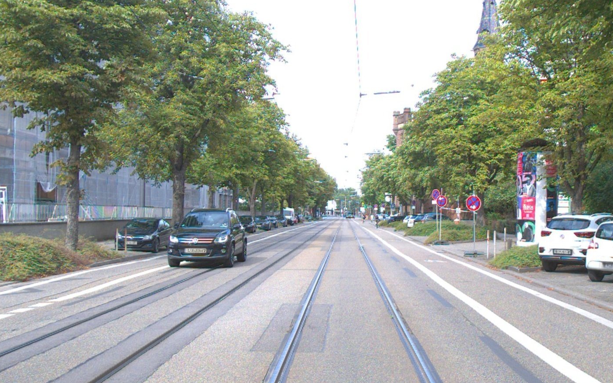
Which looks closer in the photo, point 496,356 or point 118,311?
point 496,356

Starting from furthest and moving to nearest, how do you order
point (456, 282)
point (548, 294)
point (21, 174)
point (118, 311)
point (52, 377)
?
1. point (21, 174)
2. point (456, 282)
3. point (548, 294)
4. point (118, 311)
5. point (52, 377)

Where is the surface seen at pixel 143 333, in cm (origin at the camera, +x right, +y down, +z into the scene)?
(-205, 171, 904)

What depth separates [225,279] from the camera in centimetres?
1662

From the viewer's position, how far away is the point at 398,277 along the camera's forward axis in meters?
17.6

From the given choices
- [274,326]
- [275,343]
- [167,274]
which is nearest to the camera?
[275,343]

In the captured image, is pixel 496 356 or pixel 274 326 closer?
pixel 496 356

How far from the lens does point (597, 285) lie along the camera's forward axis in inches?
625

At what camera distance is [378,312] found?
10.9 m

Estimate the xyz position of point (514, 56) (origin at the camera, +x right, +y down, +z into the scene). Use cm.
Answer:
(760, -469, 2562)

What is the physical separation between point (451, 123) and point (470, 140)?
2815 mm

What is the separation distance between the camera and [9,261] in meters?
17.7

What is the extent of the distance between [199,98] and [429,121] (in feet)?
48.4

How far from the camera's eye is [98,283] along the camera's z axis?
16297mm

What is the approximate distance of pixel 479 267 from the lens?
866 inches

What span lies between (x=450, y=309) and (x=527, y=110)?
13.0 m

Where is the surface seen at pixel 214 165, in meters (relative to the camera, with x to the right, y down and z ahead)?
(-5.92, -1.56, 46.08)

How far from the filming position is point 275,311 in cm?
1113

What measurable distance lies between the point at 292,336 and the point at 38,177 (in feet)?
139

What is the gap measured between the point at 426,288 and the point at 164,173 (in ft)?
92.4

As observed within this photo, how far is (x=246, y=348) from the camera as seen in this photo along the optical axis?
809 centimetres

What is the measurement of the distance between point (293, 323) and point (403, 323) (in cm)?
159
